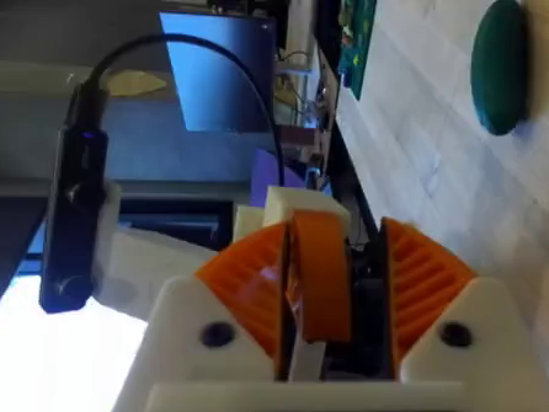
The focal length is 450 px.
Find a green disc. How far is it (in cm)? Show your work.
Position in the image: (500, 54)
Opposite edges: (472, 67), (527, 67)
Size in pixels = 527 − 472 = 55 px
Physical size ≈ 3.4 cm
Depth = focal length × physical size ÷ size in pixels = 450 × 3.4 ÷ 55 = 27.8 cm
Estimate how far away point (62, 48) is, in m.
3.541
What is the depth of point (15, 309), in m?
2.790
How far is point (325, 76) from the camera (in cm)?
158.9
